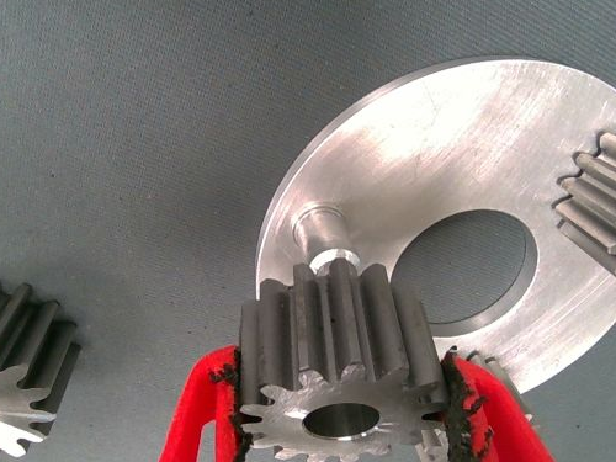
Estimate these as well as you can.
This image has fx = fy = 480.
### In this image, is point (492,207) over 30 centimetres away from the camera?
No

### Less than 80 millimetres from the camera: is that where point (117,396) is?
No

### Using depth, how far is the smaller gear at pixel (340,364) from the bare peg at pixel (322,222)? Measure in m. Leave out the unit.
0.060

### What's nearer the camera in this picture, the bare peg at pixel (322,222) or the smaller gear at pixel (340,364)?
smaller gear

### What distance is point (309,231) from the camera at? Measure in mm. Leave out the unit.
135

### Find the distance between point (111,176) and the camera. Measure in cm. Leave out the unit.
13.5

